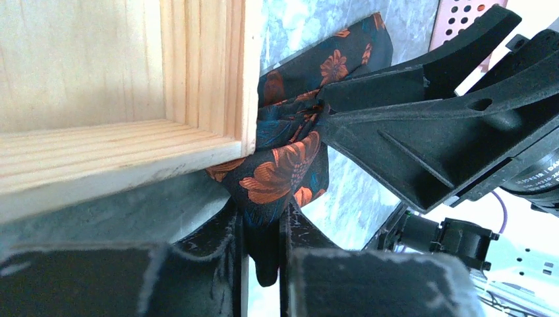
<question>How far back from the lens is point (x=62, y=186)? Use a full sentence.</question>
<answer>The camera is separated from point (x=62, y=186) by 5.5 cm.</answer>
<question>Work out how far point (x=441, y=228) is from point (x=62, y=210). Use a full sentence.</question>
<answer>From point (x=441, y=228) to point (x=62, y=210) it is 54.2 cm.</answer>
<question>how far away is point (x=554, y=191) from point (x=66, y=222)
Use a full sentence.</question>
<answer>The distance separating point (x=66, y=222) and point (x=554, y=191) is roughly 24.6 cm.</answer>
